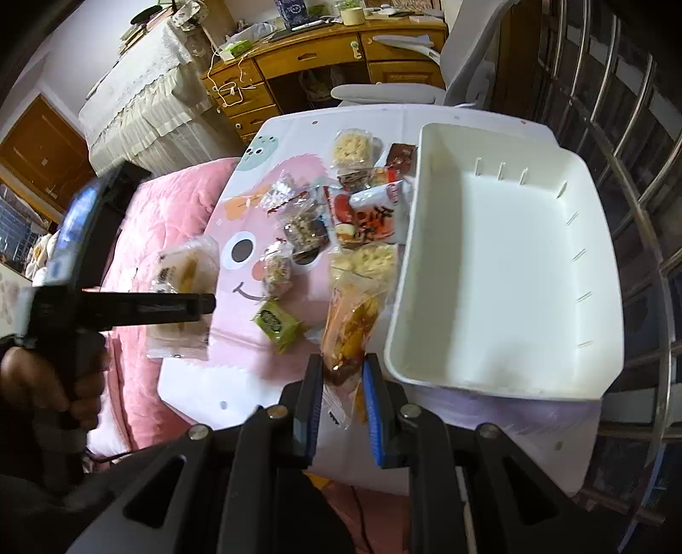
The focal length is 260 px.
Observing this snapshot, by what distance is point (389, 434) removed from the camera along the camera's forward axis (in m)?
0.072

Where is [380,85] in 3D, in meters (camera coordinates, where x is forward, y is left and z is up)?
(0.453, -0.088, 0.477)

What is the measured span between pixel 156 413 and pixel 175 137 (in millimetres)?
1517

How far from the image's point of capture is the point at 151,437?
0.485 metres

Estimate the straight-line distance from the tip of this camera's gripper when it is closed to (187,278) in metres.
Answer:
0.147

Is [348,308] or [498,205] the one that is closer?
[348,308]

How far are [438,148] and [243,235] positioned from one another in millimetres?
334

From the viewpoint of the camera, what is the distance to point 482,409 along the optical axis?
23.9 centimetres

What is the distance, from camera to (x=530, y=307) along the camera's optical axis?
25.9 cm

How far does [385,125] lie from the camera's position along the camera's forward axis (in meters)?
0.422

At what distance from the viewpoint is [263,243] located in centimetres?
38.7

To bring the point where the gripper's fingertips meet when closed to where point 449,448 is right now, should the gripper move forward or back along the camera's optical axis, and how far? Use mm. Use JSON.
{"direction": "back", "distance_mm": 70}

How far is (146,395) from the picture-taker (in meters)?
0.515

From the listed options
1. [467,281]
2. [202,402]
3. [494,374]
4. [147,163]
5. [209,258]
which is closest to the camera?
[209,258]

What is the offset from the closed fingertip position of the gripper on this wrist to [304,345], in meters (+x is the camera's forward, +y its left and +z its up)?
(0.187, 0.047, -0.027)

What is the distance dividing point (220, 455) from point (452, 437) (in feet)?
0.242

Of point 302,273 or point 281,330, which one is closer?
point 281,330

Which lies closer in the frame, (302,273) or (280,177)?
(302,273)

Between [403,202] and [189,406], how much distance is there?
414 millimetres

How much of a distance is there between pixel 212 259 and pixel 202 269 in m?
0.012

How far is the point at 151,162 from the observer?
1.305 metres

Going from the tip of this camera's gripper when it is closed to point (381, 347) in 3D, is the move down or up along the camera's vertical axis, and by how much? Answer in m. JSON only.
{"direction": "down", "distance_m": 0.025}

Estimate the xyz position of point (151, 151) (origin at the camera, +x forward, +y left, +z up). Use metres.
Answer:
(1.214, 1.285, 0.960)

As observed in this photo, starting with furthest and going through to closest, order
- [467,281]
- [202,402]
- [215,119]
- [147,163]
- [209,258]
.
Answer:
[147,163]
[215,119]
[202,402]
[467,281]
[209,258]

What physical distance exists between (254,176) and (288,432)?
49.4cm

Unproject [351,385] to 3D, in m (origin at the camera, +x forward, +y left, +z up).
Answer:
(0.128, -0.004, -0.047)

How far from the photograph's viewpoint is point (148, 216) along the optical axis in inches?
29.94
